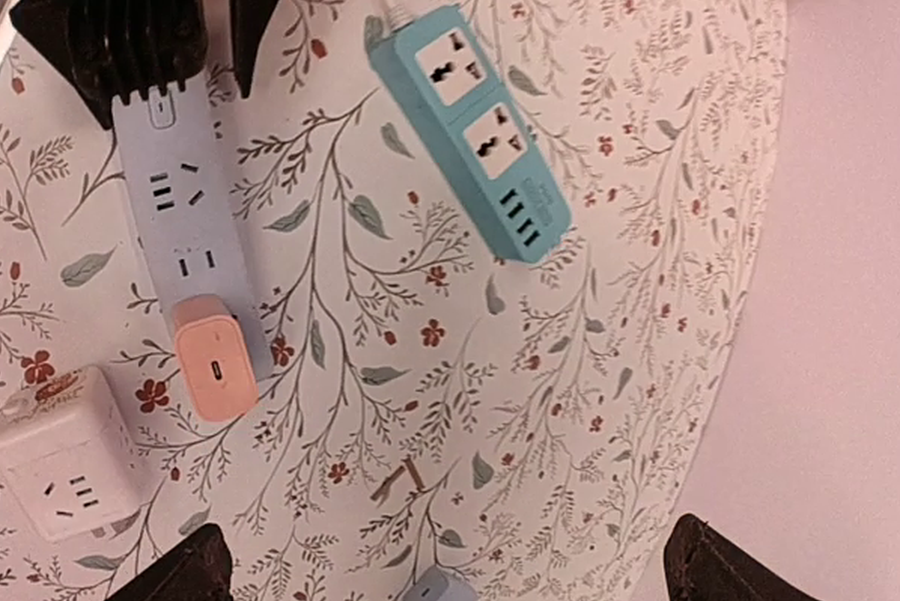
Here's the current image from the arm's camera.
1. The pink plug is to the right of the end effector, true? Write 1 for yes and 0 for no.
0
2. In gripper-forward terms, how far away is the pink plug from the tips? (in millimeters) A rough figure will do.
approximately 94 mm
